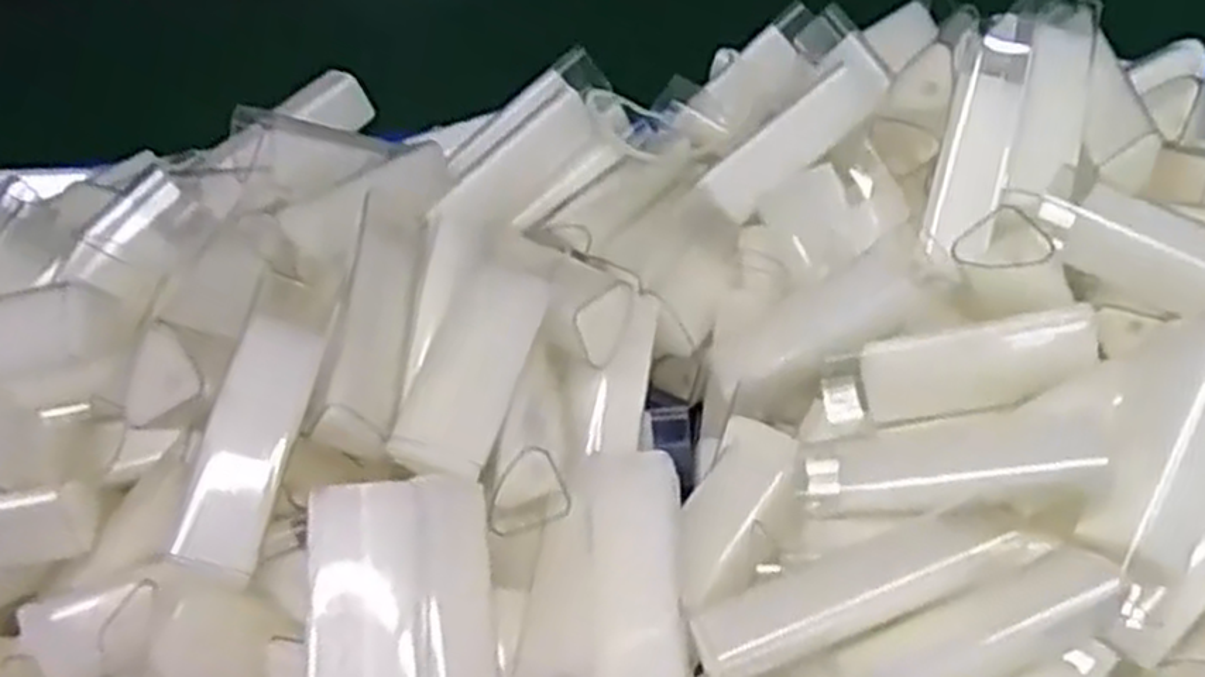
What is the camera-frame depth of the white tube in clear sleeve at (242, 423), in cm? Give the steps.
Edge pixels: (299, 281), (208, 565)
Actual size parallel to the image plane ≈ 6.3 cm
Size in pixels = sqrt((299 - 208)^2 + (565 - 281)^2) = 298 px
Focal length ≈ 1100 px
Depth = focal length * actual size / size in pixels = 1100 * 6.3 / 298 = 23.3 cm
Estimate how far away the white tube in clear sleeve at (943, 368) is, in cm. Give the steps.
Edge pixels: (820, 397), (1099, 344)
Actual size parallel to the image plane ≈ 7.0 cm
Size in pixels = sqrt((1099 - 820)^2 + (397 - 344)^2) = 284 px
Depth = focal length * actual size / size in pixels = 1100 * 7.0 / 284 = 27.1 cm
